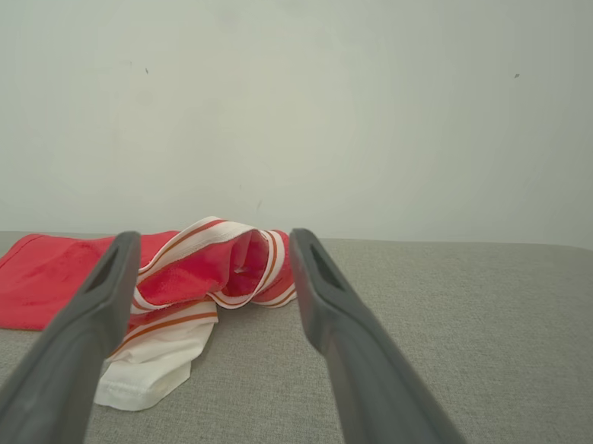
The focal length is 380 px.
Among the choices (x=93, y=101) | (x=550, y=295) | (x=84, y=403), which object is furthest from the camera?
(x=93, y=101)

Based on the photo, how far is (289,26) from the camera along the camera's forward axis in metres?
0.599

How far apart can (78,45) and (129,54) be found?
0.334ft

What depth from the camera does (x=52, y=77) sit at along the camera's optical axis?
644 millimetres

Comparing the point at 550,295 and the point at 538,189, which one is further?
the point at 538,189

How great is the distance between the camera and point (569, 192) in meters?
0.654

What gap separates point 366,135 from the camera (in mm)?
644

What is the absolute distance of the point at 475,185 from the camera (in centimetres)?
66.0

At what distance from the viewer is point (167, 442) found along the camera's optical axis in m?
0.232

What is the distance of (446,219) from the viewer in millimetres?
681

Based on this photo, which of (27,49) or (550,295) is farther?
(27,49)

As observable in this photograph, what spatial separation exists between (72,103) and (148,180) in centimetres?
20.7

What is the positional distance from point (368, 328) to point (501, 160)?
0.648 meters

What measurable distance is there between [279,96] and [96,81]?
34.2 cm

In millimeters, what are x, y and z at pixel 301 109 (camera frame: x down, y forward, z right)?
(-187, 638, 6)

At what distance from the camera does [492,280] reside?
0.431 meters

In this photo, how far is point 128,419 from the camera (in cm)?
24.3

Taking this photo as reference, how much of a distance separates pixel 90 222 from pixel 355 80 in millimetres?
585

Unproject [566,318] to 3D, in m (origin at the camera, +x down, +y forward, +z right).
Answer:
(0.087, 0.372, 0.239)

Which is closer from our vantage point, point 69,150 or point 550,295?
point 550,295

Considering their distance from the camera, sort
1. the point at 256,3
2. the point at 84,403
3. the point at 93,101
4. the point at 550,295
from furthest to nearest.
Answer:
the point at 93,101, the point at 256,3, the point at 550,295, the point at 84,403

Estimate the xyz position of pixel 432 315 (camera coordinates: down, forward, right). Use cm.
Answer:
(8.6, 36.3, 12.2)
